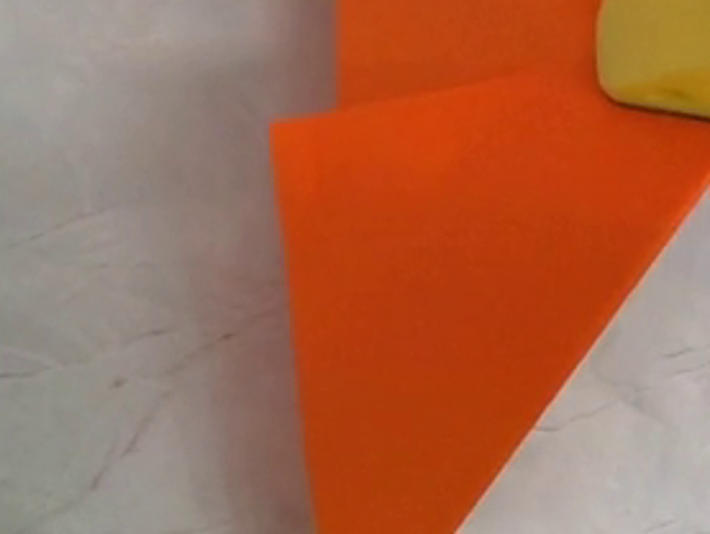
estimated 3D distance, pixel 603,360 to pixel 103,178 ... 0.117 meters.
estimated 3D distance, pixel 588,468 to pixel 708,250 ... 0.068 meters.
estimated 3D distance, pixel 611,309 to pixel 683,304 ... 0.113 meters.
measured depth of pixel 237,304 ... 0.204 meters.
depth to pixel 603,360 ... 0.230 meters.
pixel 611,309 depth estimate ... 0.139 meters.
